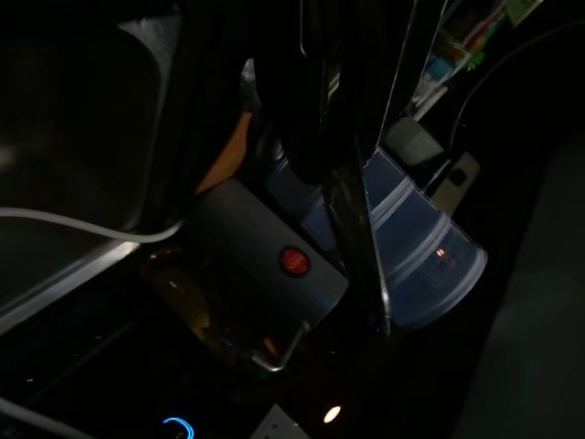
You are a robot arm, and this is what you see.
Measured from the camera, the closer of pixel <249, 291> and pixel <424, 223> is pixel <249, 291>.
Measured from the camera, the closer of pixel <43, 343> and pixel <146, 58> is pixel <146, 58>.
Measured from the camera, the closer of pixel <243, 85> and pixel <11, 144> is pixel <243, 85>.
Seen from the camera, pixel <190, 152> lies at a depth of 40.1 centimetres.
